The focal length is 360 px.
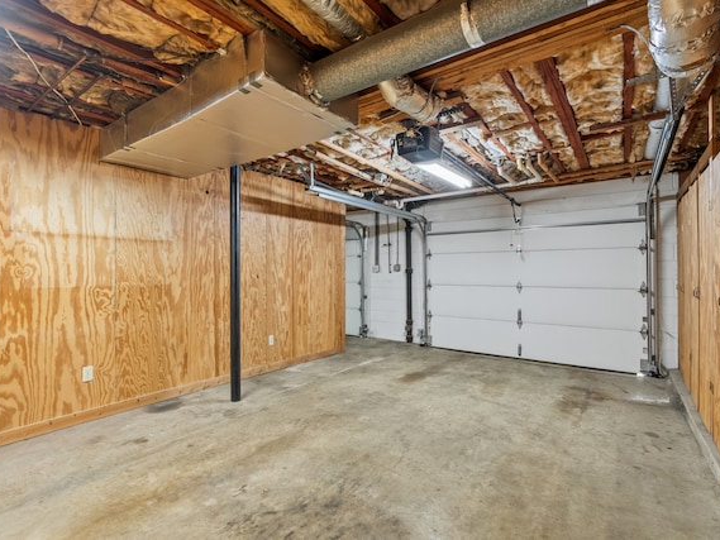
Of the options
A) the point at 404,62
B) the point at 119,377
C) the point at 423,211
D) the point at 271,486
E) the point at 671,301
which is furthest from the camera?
the point at 423,211

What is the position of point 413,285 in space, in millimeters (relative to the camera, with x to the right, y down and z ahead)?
(917, 265, 6364)

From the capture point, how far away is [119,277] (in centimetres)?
313

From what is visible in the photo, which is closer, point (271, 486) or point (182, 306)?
point (271, 486)

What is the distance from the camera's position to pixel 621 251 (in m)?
4.63

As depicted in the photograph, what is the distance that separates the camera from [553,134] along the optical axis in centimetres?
329

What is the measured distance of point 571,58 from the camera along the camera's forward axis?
2153 mm

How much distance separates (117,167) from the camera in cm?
311

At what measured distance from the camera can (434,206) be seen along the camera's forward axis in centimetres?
607

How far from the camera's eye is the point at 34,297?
8.70ft

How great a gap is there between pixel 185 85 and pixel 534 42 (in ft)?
6.31

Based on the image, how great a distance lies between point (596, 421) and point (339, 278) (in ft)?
11.8

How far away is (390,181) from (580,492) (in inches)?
148

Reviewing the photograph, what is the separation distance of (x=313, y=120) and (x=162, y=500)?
2.31 m

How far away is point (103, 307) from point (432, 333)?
459cm

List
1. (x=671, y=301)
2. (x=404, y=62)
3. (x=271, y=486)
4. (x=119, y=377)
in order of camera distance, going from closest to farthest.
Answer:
(x=404, y=62) < (x=271, y=486) < (x=119, y=377) < (x=671, y=301)

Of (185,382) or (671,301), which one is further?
(671,301)

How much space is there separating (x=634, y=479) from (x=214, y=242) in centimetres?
393

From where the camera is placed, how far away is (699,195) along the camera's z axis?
291 centimetres

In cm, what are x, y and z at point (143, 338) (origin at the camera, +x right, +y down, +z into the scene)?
(-200, 63, 328)

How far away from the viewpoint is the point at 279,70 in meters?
1.81

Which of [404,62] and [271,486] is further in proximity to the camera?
[271,486]

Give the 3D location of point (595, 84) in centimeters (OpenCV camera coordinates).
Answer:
(154, -122, 243)
